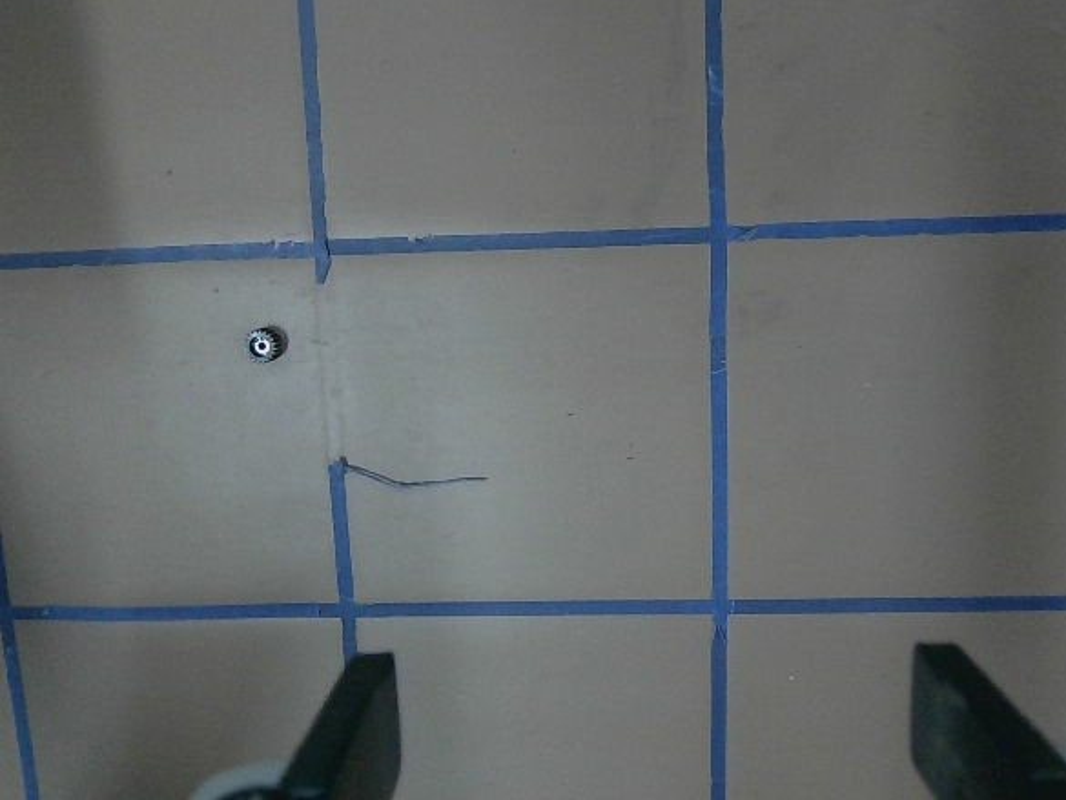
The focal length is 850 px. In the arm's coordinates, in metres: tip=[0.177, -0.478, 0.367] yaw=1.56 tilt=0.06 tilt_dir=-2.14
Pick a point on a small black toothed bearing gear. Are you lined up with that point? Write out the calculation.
Small black toothed bearing gear: pixel (268, 339)
Where the gripper would land: (638, 407)
Offset right in the picture ≈ -0.233 m
Offset up in the picture ≈ 0.047 m
Picture right, in the arm's axes = (cos(yaw), sin(yaw)) = (cos(1.56), sin(1.56)) = (0.011, 1.000)
Picture up, in the arm's axes = (-sin(yaw), cos(yaw)) = (-1.000, 0.011)
Move = offset right × picture right + offset up × picture up = -0.233 × (0.011, 1.000) + 0.047 × (-1.000, 0.011) = (-0.050, -0.232) m
Goal = tip + move = (0.177, -0.478) + (-0.050, -0.232) = (0.127, -0.710) m
Length of the move = √((-0.050)² + (-0.232)²) = 0.237 m
Lined up (within 0.02 m)? 0.237 ≥ 0.02, so no
